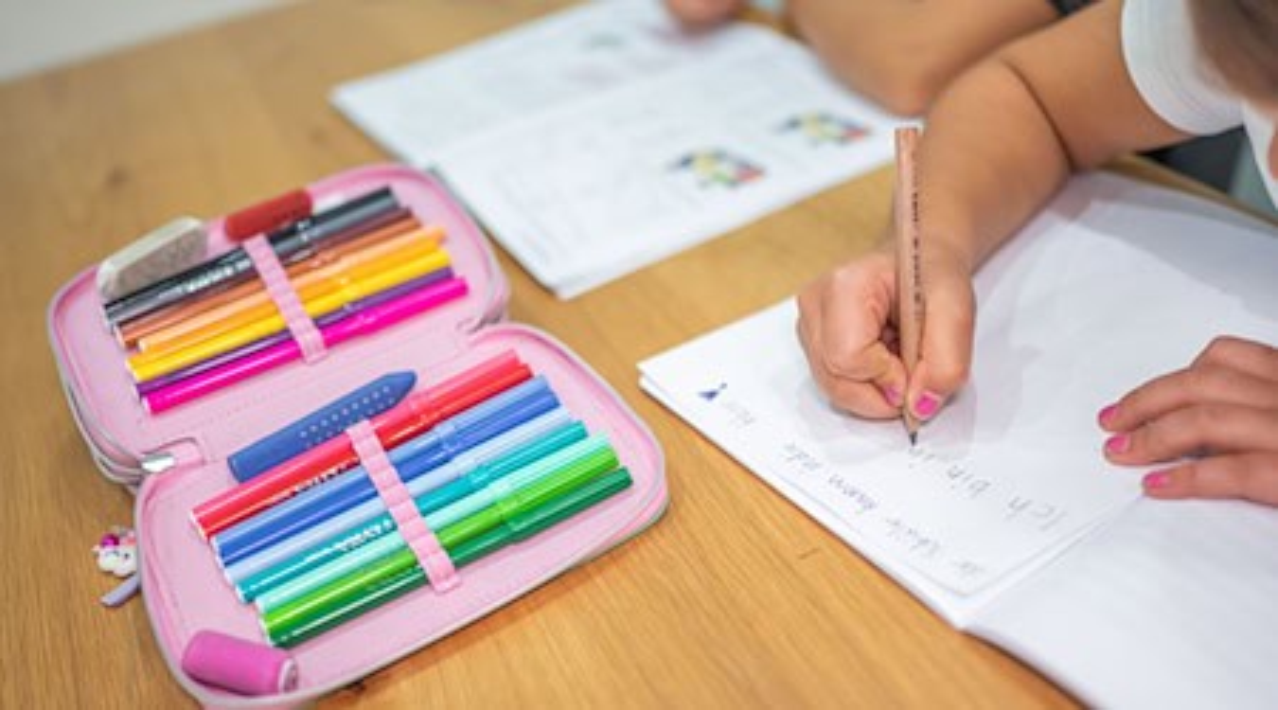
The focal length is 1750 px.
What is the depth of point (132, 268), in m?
0.71
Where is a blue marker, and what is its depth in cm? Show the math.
Pixel: (384, 523)
Edges: (237, 592), (583, 427)
Span in the image = sqrt((583 - 237)^2 + (592 - 427)^2) = 383 px
Physical span: about 13.2 cm
Depth = focal length * physical span / span in the image = 1750 * 13.2 / 383 = 60.3 cm
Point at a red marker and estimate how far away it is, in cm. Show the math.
Pixel: (345, 452)
Edges: (197, 523), (523, 364)
Span in the image = sqrt((523 - 197)^2 + (523 - 364)^2) = 363 px
Physical span: about 13.3 cm
Depth = focal length * physical span / span in the image = 1750 * 13.3 / 363 = 64.1 cm
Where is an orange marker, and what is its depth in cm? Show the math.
Pixel: (310, 305)
Edges: (132, 373), (444, 251)
Span in the image = sqrt((444 - 132)^2 + (373 - 251)^2) = 335 px
Physical span: about 13.7 cm
Depth = focal length * physical span / span in the image = 1750 * 13.7 / 335 = 71.6 cm
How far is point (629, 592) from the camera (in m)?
0.60
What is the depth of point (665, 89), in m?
0.91
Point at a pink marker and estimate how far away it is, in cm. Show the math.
Pixel: (293, 347)
Edges: (143, 404), (464, 285)
Span in the image = sqrt((464 - 143)^2 + (404 - 285)^2) = 342 px
Physical span: about 13.7 cm
Depth = focal length * physical span / span in the image = 1750 * 13.7 / 342 = 70.1 cm
